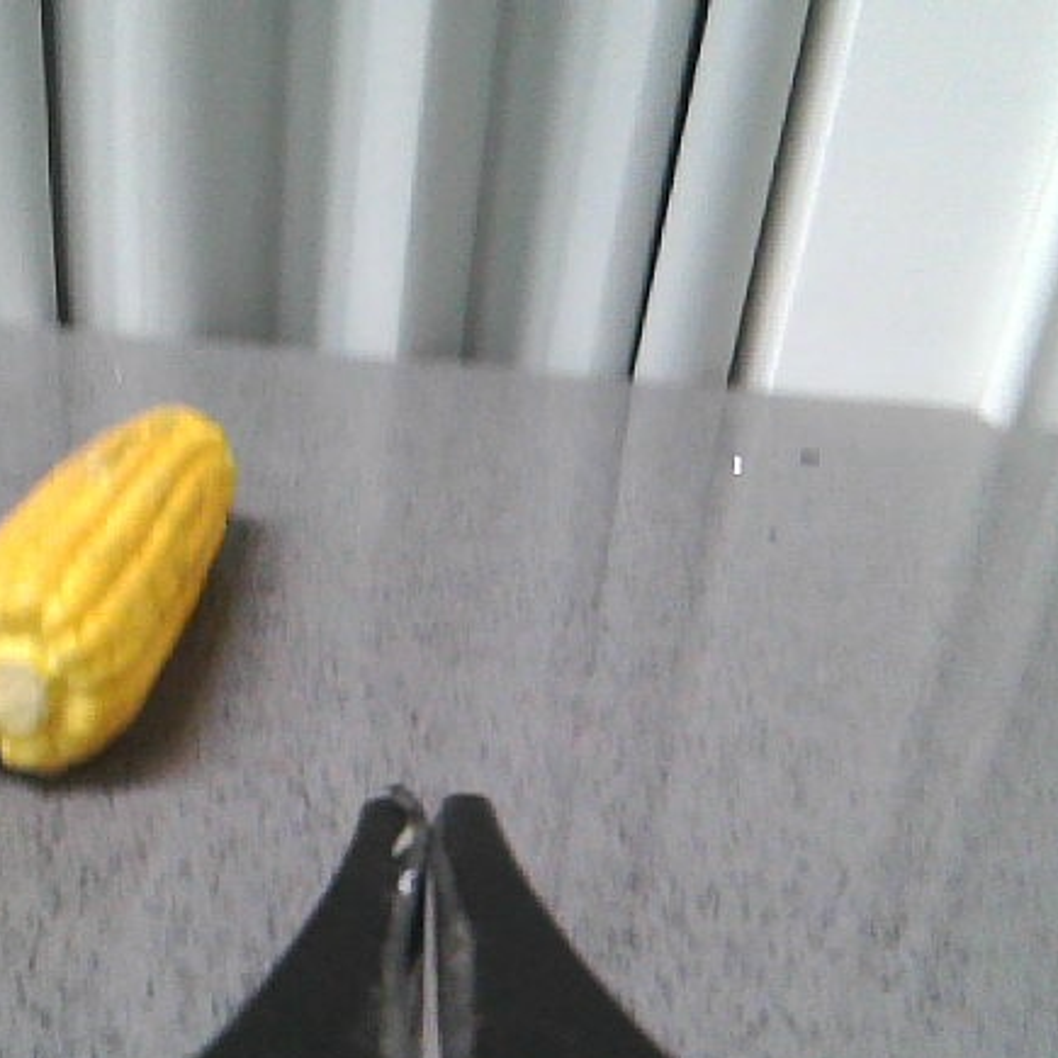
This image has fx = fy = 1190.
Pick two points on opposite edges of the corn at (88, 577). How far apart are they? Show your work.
True size ≈ 5.1 cm
Opposite edges: (18, 508), (169, 656)
Size in the image = √((169 − 18)² + (656 − 508)²) = 211 px
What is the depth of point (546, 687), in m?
0.333
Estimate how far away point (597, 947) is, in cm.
24.0
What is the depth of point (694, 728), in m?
0.320
